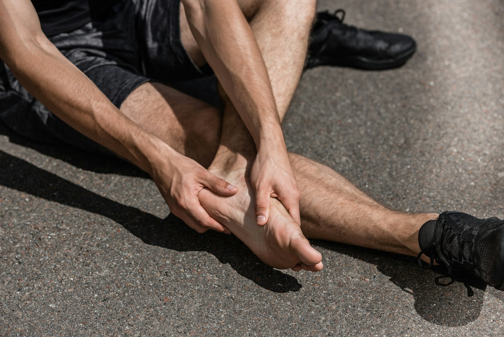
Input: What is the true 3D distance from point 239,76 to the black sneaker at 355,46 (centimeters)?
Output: 55 centimeters
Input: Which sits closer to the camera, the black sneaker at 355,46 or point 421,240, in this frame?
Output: point 421,240
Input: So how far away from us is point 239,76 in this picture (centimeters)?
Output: 123 centimeters
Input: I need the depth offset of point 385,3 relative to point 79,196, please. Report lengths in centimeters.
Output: 63 centimeters
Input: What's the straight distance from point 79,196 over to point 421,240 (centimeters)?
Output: 64 centimeters
